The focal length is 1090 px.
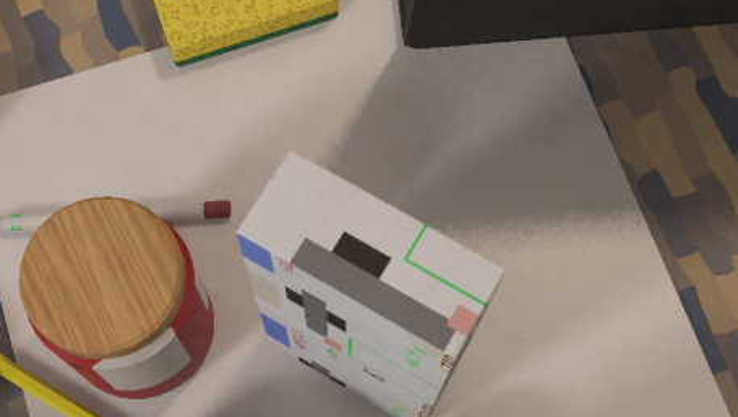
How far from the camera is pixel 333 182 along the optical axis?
398mm

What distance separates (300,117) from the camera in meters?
0.61

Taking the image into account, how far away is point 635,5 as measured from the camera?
58.5 centimetres

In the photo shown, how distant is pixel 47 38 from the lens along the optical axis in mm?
624

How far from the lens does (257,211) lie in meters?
0.39

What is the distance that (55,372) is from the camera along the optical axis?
55.7 cm

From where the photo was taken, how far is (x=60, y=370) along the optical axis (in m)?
0.56

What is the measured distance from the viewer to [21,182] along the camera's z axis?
592 millimetres

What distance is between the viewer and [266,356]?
56.3 centimetres
